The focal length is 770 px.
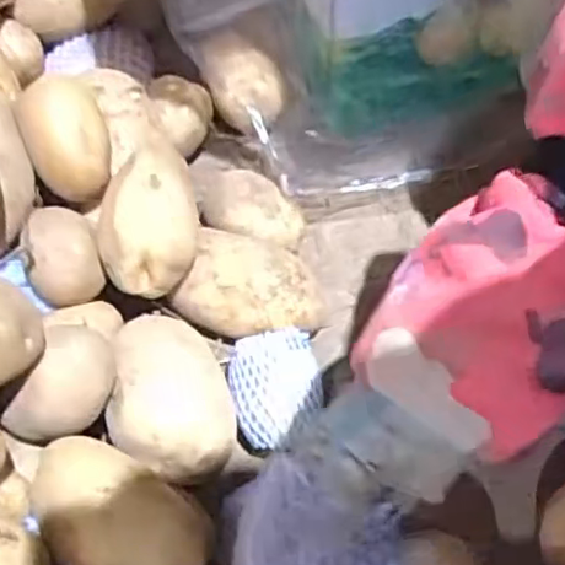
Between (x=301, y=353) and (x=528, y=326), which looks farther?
(x=301, y=353)

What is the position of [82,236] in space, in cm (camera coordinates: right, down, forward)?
(-15.1, -3.1, 60.8)

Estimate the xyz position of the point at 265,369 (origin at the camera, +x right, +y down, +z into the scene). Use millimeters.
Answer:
(-12, 65, 564)

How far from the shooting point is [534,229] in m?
0.35

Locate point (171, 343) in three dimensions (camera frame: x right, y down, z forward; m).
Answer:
(-0.078, 0.045, 0.552)

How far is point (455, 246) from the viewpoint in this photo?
1.198 feet

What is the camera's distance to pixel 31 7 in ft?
2.35

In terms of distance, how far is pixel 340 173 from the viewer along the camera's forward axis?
743 millimetres

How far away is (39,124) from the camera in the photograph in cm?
59.5

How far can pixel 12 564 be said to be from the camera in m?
0.43

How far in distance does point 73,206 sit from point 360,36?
27.3 centimetres

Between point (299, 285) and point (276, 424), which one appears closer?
point (276, 424)

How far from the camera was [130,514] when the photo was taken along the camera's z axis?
0.45m

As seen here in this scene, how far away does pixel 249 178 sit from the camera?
655 millimetres

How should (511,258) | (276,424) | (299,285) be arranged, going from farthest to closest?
1. (299,285)
2. (276,424)
3. (511,258)

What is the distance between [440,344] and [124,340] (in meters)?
0.28

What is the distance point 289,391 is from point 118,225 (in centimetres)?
17.0

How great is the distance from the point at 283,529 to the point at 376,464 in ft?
0.18

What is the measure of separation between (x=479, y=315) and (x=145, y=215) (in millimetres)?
297

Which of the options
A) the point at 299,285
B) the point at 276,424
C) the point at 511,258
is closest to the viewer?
the point at 511,258

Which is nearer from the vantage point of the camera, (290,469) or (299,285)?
(290,469)

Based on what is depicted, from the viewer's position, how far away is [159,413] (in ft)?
1.75

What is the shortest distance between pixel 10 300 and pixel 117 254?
4.68 inches
